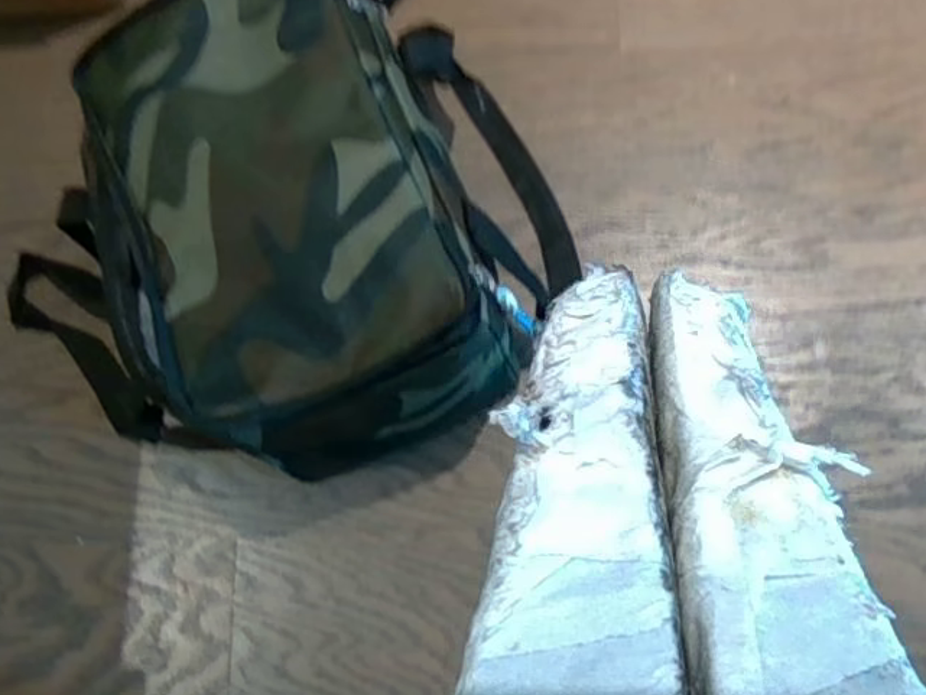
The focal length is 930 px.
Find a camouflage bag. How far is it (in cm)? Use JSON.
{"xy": [299, 296], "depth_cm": 53.3}
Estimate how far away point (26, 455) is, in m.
0.68
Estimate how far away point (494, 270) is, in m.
0.56
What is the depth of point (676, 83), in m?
0.74
